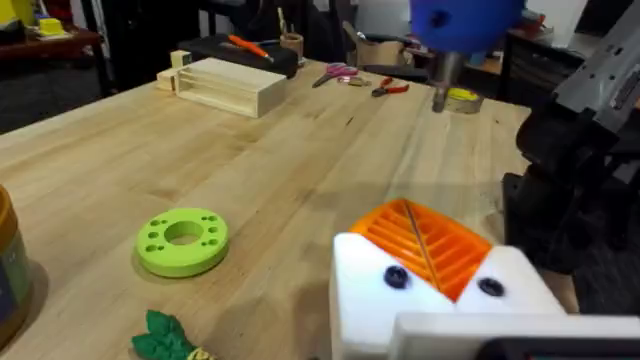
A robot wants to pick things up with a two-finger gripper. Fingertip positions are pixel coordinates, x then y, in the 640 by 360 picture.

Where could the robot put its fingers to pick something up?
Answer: [[188, 241], [214, 281]]

